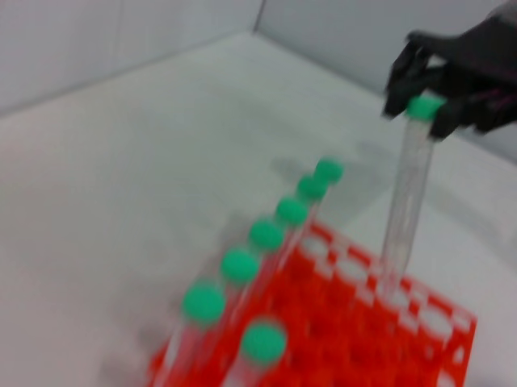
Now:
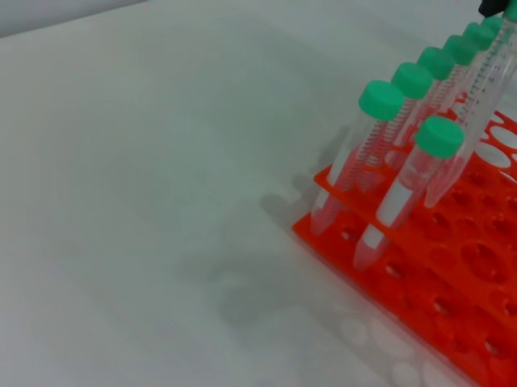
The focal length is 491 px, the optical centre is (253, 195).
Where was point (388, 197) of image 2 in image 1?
out of view
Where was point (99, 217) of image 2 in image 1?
out of view
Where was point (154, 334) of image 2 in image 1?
out of view
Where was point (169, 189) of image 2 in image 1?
out of view
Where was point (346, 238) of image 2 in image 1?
out of view
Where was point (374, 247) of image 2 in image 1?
out of view
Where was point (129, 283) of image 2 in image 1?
out of view
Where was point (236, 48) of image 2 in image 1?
[78, 177]
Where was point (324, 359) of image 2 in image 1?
out of view
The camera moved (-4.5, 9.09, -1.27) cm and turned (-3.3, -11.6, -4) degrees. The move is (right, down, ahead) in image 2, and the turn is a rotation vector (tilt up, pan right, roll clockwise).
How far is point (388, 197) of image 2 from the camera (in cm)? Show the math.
Same point in image 1: out of view, so can't triangulate
Estimated depth ≈ 26.9 cm
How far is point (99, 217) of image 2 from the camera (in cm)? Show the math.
Same point in image 1: out of view, so can't triangulate
Estimated depth ≈ 29.3 cm
